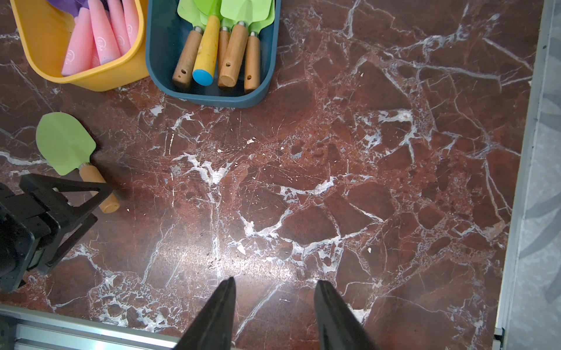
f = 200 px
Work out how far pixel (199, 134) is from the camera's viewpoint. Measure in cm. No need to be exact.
31 centimeters
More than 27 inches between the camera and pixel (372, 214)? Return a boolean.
false
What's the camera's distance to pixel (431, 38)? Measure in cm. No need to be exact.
30 centimeters
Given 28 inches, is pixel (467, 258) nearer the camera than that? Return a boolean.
true
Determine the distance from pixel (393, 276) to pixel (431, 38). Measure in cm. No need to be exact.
34 centimeters
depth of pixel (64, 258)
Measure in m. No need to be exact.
0.33 meters
